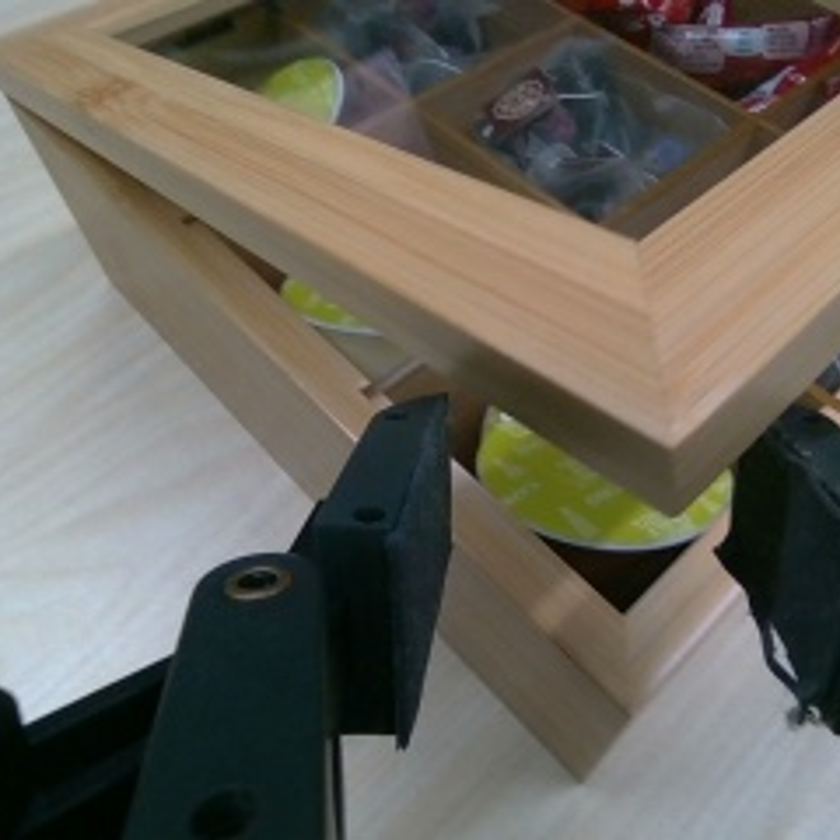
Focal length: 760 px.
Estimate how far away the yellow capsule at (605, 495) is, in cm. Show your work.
True size ≈ 4.9 cm
Endpoints: (479, 462), (712, 524)
Size in the image = √((712 - 479)² + (524 - 462)²) = 241 px
Depth = focal length × true size / size in the image = 760 × 4.9 / 241 = 15.5 cm
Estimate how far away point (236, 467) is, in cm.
22.8
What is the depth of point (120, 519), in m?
0.217
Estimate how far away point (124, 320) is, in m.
0.258
